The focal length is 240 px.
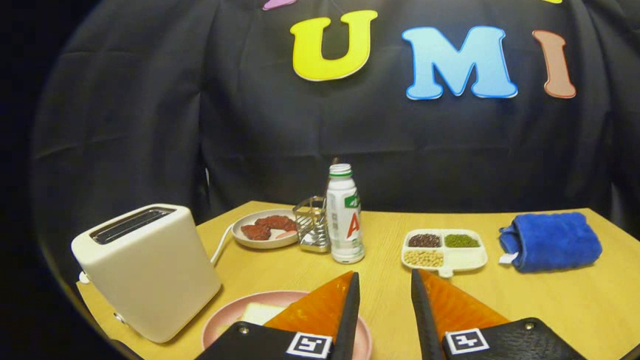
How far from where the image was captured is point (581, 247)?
0.206 m

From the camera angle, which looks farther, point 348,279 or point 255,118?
point 255,118

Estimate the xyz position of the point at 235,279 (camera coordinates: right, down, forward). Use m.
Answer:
(-0.169, 0.205, 0.394)

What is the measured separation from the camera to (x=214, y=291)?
1.085ft

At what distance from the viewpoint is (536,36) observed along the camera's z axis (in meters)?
0.398

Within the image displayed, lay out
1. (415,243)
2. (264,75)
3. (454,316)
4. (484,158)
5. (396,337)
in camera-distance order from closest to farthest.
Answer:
1. (454,316)
2. (396,337)
3. (415,243)
4. (484,158)
5. (264,75)

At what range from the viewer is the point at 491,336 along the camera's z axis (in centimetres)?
4.9

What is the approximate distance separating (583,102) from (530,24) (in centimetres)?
36.1

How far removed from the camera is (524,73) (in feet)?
1.513

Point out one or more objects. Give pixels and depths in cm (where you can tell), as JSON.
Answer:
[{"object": "wooden table", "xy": [570, 308]}, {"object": "pink plate", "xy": [222, 322], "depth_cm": 25.7}, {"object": "folded blue towel", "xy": [551, 240], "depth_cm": 24.4}, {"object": "cream toaster", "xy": [149, 271]}, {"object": "white bottle", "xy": [343, 216], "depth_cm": 41.0}, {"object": "white compartment tray", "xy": [466, 260], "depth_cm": 34.0}]

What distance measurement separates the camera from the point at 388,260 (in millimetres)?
419

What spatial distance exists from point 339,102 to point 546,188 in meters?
0.751

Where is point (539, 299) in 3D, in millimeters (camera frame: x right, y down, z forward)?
(297, 210, 195)

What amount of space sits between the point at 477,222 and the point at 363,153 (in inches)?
15.95

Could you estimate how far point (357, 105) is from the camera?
0.710 metres

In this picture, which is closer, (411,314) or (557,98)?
(411,314)

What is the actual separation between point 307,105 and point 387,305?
0.692m

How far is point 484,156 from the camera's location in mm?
585
